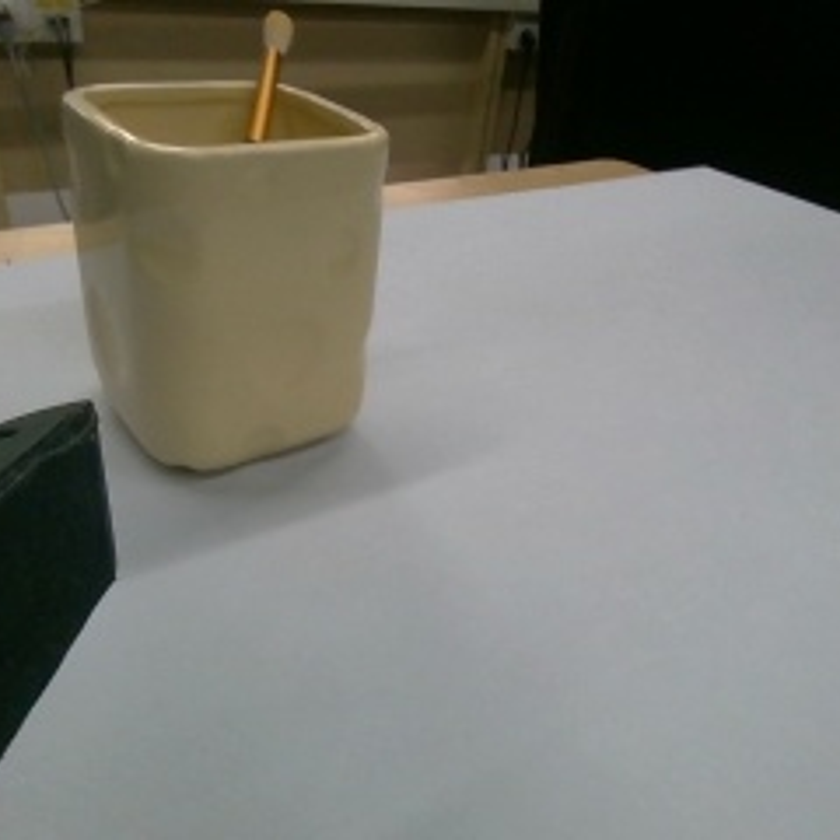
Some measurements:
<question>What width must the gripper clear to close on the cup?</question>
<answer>Somewhere near 0.098m.</answer>
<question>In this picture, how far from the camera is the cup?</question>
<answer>I'd say 0.209m.</answer>
